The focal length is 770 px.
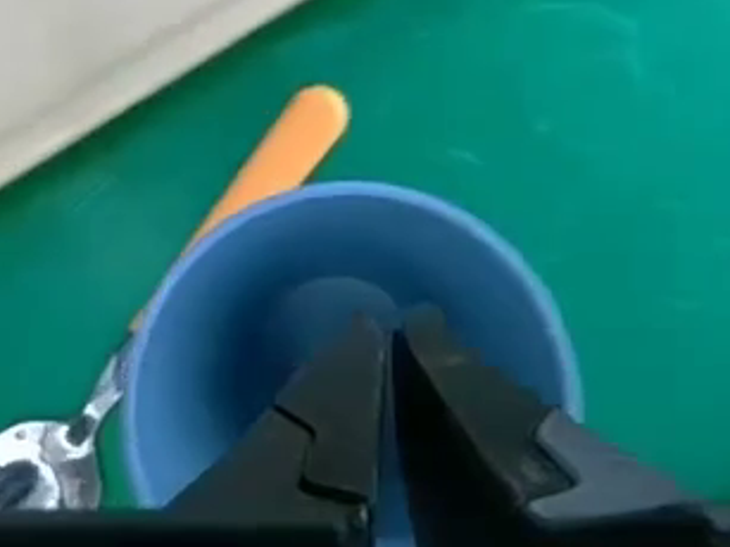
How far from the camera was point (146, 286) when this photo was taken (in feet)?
0.784

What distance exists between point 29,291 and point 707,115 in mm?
222

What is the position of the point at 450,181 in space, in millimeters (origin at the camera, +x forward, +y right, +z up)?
(244, 27, 29)

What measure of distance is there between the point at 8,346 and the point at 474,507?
0.676 feet

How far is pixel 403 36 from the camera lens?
0.246 m

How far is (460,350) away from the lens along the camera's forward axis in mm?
90

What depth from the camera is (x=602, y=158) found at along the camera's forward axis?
246mm

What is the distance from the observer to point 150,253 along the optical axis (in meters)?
0.240

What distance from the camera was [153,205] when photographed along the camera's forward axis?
240mm

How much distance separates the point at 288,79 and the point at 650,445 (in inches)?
6.27

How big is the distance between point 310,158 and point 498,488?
0.621ft

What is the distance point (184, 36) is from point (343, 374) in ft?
0.586

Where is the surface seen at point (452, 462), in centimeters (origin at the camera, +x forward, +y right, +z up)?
(7.6, 0.8, -1.8)

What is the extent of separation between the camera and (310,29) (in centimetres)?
24.5

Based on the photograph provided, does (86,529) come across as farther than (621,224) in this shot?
No

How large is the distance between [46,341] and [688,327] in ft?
0.652

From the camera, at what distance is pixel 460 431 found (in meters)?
0.072

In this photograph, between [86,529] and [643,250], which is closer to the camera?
[86,529]

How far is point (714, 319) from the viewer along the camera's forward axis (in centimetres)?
24.4

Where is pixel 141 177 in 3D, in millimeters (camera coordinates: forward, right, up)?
(240, -71, 31)

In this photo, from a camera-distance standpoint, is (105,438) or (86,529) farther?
(105,438)
